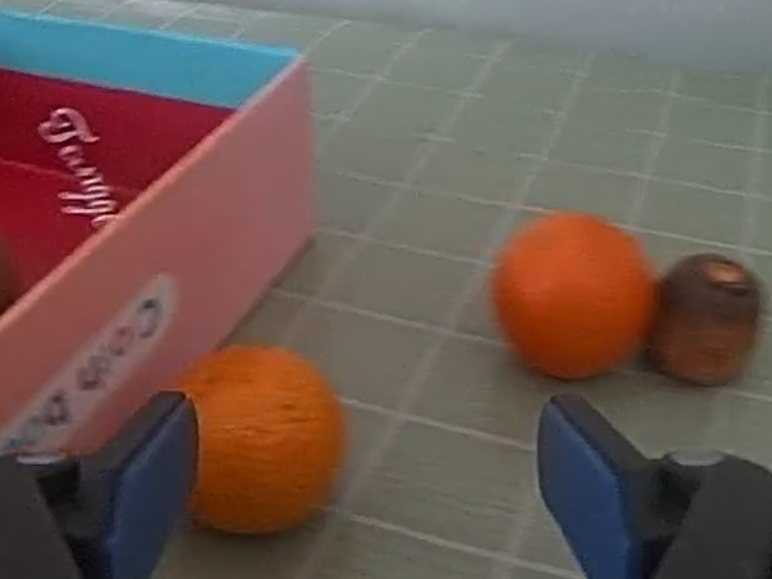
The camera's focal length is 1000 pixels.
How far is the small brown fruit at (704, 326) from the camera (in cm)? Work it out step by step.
Actual span ≈ 3.2 cm
Edges: (692, 386), (720, 256)
Span in pixels = √((720 − 692)² + (386 − 256)²) = 133 px
Depth = focal length × actual span / span in pixels = 1000 × 3.2 / 133 = 24.1 cm
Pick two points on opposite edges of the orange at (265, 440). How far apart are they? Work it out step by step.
Actual span ≈ 3.8 cm
Edges: (260, 345), (272, 536)
Span in pixels = √((272 − 260)² + (536 − 345)²) = 191 px
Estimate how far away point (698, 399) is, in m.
0.226
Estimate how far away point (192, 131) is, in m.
0.292
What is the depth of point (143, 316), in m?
0.206
